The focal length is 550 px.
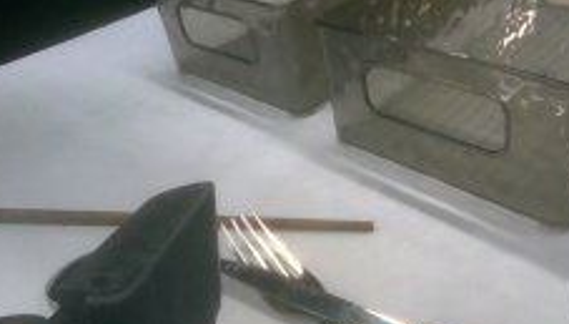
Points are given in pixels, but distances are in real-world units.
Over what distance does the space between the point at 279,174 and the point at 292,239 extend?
5.6 cm

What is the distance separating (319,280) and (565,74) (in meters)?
0.229

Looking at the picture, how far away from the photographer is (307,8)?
1.080 feet

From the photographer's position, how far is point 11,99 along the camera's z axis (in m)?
0.465

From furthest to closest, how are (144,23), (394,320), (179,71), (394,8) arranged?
1. (144,23)
2. (179,71)
3. (394,8)
4. (394,320)

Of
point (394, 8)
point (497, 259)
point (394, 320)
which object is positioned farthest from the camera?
point (394, 8)

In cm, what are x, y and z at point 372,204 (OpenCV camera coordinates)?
(4.6, 2.2, 28.1)

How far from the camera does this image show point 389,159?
0.305m

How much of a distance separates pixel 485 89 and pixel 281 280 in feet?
0.401

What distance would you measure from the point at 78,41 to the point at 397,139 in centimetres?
37.3

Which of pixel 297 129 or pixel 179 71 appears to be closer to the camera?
pixel 297 129

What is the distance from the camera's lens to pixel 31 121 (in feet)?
1.402

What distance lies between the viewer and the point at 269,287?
24.2 centimetres

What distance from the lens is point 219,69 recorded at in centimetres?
40.6

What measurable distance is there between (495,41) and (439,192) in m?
0.183

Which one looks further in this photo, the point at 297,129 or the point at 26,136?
the point at 26,136

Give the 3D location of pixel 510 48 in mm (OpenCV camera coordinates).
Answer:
(167, -84, 388)

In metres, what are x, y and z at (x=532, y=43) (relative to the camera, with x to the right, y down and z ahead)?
(0.185, -0.088, 0.389)

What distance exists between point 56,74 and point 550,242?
41.9 centimetres

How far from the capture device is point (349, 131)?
0.319m

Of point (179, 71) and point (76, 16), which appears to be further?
point (76, 16)

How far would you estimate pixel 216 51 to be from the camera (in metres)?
0.394

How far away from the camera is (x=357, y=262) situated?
0.251 meters
